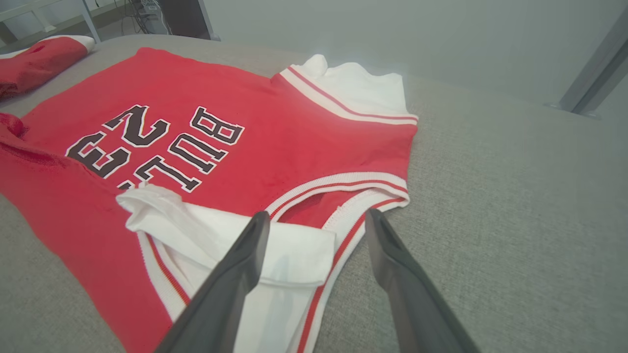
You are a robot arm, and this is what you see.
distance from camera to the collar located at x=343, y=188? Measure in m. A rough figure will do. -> about 0.17 m
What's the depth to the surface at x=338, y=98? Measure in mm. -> about 240 mm
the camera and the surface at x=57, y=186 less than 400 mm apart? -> yes
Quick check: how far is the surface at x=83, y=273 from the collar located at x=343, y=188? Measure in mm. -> about 175 mm
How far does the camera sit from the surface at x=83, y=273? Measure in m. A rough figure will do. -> about 0.14 m
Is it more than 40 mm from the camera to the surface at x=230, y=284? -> yes
